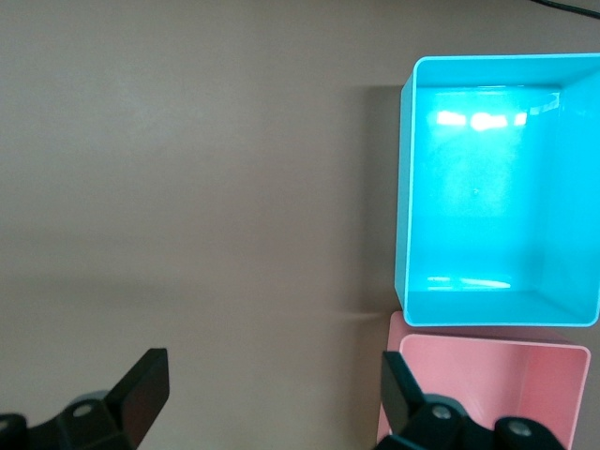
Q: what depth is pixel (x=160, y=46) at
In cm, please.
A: 50.0 centimetres.
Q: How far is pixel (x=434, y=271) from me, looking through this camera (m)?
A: 0.545 metres.
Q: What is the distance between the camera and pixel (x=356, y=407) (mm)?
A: 582 millimetres.
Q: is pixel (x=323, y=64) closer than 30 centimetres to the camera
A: No.
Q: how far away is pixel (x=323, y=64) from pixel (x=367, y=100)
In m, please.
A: 0.079 metres.
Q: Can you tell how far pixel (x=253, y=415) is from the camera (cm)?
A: 58.9 centimetres.
